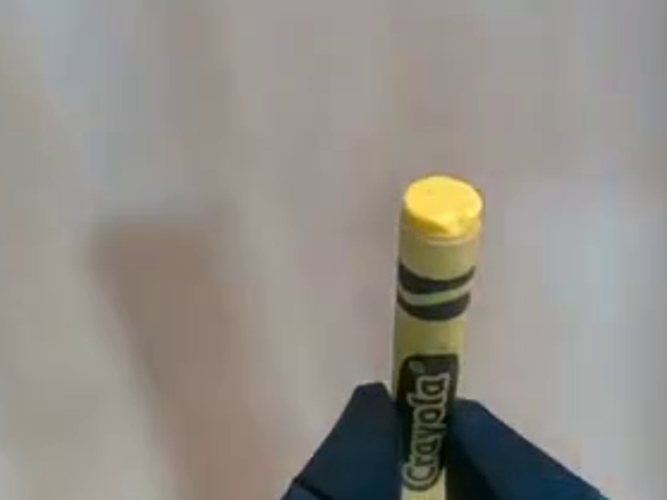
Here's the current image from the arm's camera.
please estimate depth for the yellow crayon @ (429, 343)
(a) 17.4 centimeters
(b) 8.8 centimeters
=> (b) 8.8 centimeters
Which is at a greater distance from the camera, the point at (534, 324) or the point at (113, 245)?
(a) the point at (113, 245)
(b) the point at (534, 324)
=> (a) the point at (113, 245)
9 centimeters: is the point at (622, 180) farther than that from the camera?
(a) No
(b) Yes
=> (b) Yes
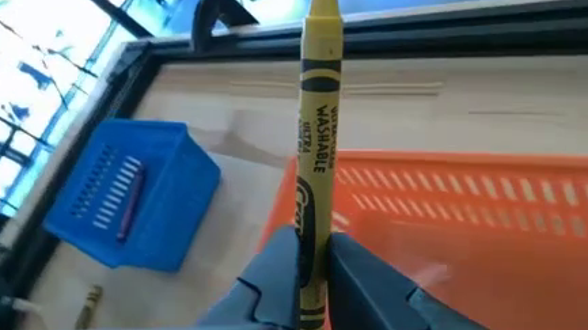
please estimate depth for the yellow crayon @ (313, 144)
(a) 9.5 centimeters
(b) 2.4 centimeters
(c) 19.0 centimeters
(d) 4.8 centimeters
=> (a) 9.5 centimeters
Which is at a greater distance from the camera, the point at (424, 222) or the point at (566, 249)?
(a) the point at (424, 222)
(b) the point at (566, 249)
=> (a) the point at (424, 222)
10 centimeters: is the point at (416, 311) farther than that from the camera?
(a) No
(b) Yes
=> (a) No
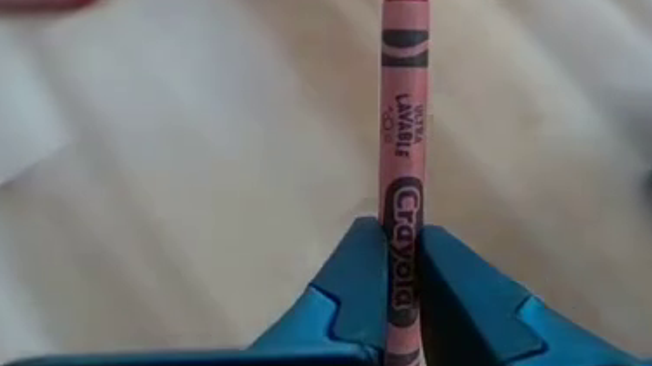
please estimate depth for the red crayon @ (401, 134)
(a) 13.6 centimeters
(b) 9.4 centimeters
=> (b) 9.4 centimeters
50 centimeters: is the point at (203, 235) farther than that from the camera?
(a) No
(b) Yes
=> (a) No
